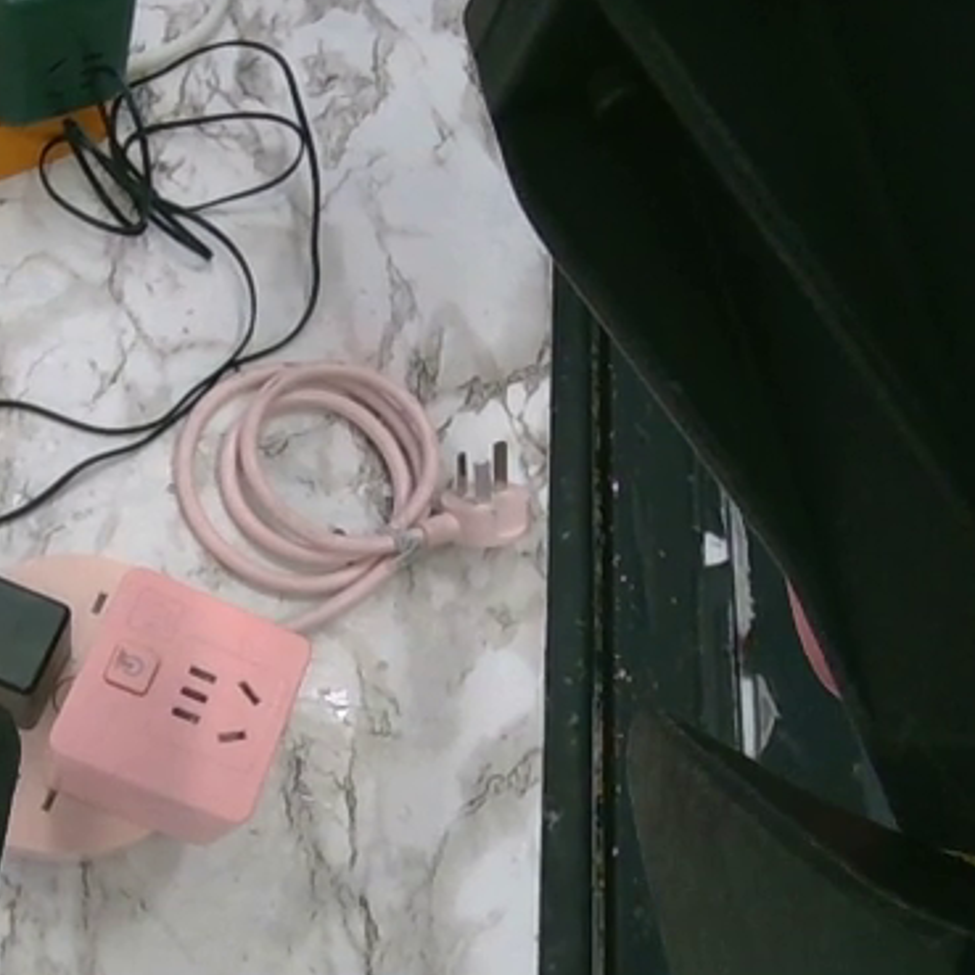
Relative to the green cube at pixel column 51, row 17, does the gripper go toward or away from it when sliding slightly right in the camera's view? -> away from
Would the green cube at pixel column 51, row 17 be right of centre in a horizontally flipped copy of this image? -> yes
